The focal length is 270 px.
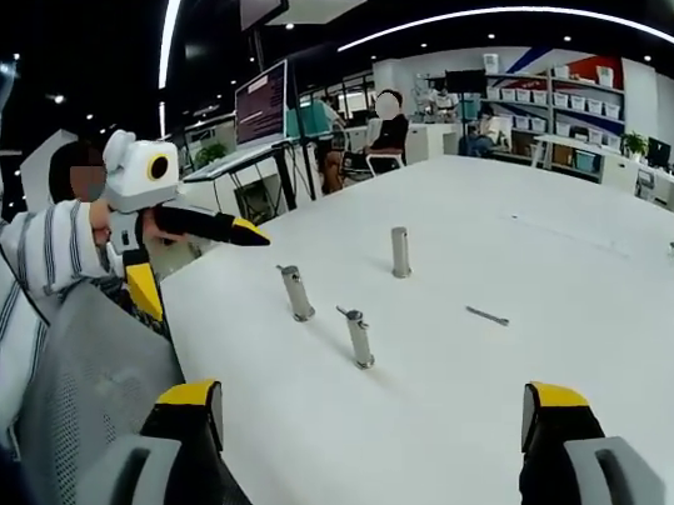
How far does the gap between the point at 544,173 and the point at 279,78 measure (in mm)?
933

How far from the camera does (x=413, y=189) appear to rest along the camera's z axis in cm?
66.2

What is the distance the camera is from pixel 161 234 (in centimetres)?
25.3

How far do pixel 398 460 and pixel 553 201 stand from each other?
65.6 centimetres

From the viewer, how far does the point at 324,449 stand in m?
0.162

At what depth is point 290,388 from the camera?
22.1 centimetres

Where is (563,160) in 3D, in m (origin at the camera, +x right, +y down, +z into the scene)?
(4.145, -1.837, 3.364)

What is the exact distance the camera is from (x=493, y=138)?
369.5 cm

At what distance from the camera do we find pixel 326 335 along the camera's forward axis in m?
0.275

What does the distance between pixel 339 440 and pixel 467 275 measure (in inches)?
9.97

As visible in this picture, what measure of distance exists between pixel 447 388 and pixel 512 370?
6.5cm

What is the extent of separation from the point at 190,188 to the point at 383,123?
1.765 meters

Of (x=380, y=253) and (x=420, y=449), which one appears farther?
(x=380, y=253)

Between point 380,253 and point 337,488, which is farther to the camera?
point 380,253

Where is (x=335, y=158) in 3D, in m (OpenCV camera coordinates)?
(-0.020, -0.843, 2.259)

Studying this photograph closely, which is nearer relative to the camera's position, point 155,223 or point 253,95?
point 155,223

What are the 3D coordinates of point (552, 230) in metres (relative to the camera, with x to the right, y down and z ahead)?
(0.394, -0.049, 0.370)

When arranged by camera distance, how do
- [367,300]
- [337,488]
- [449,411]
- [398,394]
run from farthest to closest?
[367,300], [398,394], [449,411], [337,488]

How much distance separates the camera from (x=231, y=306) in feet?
1.156

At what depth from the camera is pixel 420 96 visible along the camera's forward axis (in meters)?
4.950

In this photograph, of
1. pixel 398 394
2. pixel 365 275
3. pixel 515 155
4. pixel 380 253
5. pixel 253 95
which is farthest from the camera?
pixel 515 155

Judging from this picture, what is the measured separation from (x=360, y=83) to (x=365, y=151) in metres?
4.427

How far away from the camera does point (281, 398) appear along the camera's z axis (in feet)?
0.694
